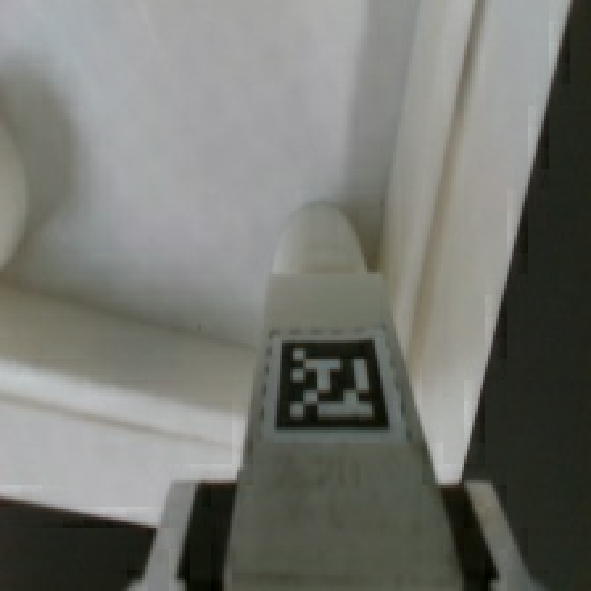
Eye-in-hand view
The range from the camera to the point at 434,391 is 12.9 cm.
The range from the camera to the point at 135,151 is 13.7 cm.
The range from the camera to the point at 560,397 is 16.4 cm.
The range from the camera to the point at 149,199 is 14.1 cm.
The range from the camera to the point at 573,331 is 15.8 cm.
